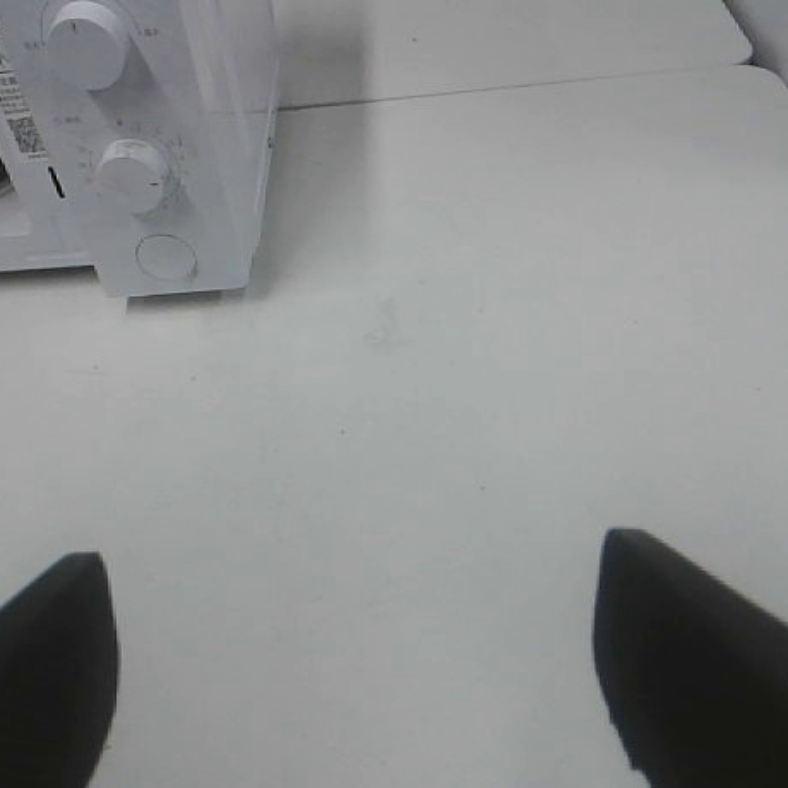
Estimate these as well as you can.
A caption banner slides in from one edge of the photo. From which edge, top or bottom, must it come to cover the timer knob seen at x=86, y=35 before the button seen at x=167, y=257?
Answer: top
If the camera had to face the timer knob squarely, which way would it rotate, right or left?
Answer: left
